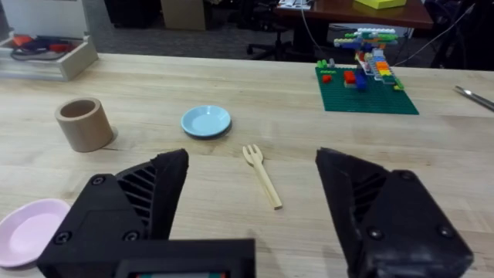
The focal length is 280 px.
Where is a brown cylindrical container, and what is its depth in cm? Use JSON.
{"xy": [83, 123], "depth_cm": 38.1}
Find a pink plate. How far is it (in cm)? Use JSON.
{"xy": [29, 228], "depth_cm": 30.9}
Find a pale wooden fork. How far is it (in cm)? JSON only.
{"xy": [262, 175], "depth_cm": 37.2}
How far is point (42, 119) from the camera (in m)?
0.469
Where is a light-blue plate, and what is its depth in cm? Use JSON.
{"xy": [205, 120], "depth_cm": 46.0}
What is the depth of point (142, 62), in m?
0.632
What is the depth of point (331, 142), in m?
0.430
